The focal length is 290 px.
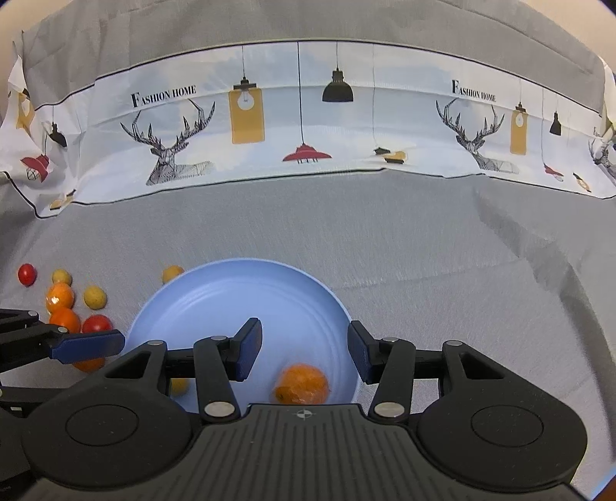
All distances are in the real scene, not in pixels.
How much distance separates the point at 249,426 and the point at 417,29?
23.98 inches

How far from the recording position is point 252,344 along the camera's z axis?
0.113 metres

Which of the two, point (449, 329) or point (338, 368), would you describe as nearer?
point (338, 368)

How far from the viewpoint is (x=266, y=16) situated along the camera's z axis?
1.227ft

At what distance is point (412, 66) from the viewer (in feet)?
1.431

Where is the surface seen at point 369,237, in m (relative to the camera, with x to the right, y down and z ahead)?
(0.071, -0.015, 0.330)

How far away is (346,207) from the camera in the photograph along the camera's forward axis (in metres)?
0.367

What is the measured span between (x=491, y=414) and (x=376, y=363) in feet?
0.153

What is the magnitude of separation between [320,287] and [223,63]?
1.396 feet

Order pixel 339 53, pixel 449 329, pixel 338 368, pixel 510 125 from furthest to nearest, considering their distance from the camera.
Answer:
pixel 510 125
pixel 339 53
pixel 449 329
pixel 338 368

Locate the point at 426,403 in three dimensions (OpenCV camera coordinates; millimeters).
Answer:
(96, 123, 196)

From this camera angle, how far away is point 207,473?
37 mm

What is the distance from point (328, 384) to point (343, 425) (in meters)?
0.150

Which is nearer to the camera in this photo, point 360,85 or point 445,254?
point 445,254

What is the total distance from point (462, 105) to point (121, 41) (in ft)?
2.217

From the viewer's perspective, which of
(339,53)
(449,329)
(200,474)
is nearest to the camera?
(200,474)

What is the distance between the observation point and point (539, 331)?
0.234 metres

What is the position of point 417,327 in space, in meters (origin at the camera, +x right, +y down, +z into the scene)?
(0.102, 0.071, 0.250)

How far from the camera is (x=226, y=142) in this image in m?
0.483

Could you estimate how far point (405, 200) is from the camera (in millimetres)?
380

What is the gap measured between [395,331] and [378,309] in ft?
0.091

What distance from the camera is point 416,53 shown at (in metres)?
0.421

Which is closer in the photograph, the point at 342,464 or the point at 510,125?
the point at 342,464
